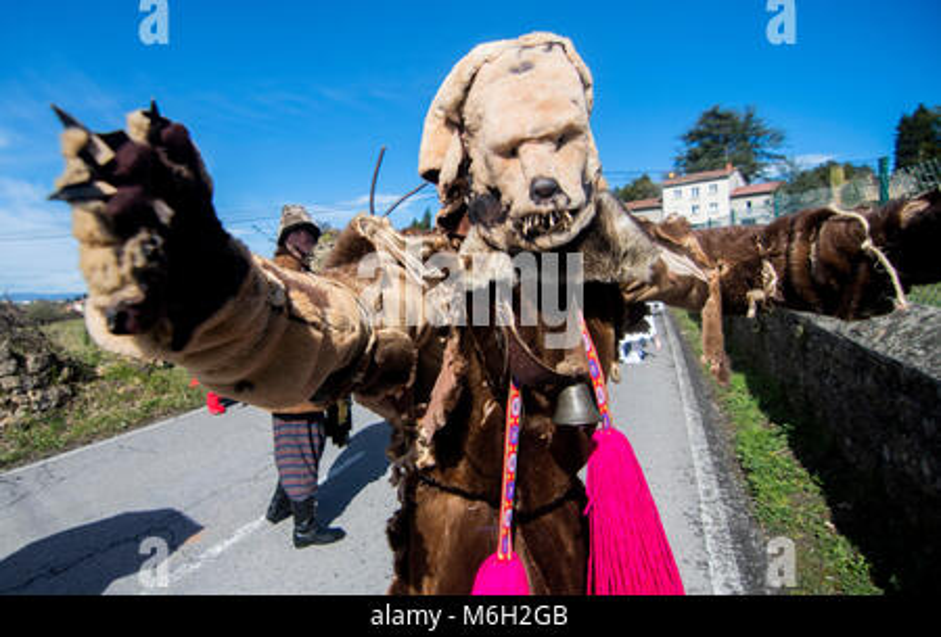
[request] Is the width of the pink tassel at <624, 525> above 30cm?
A) No
B) Yes
[reply] A)
[request] Figure out whether the walking figure in background at <300, 418> or the pink tassel at <624, 525> is nearer the camera.
A) the pink tassel
B) the walking figure in background
[reply] A)
[request] The large animal head mask — how wide is it in reality?
A) 48cm
B) 114cm
C) 74cm
D) 31cm
[reply] D)
[request] Length of the walking figure in background at <300, 418> (longest side)?
A) 256cm
B) 164cm
[reply] B)
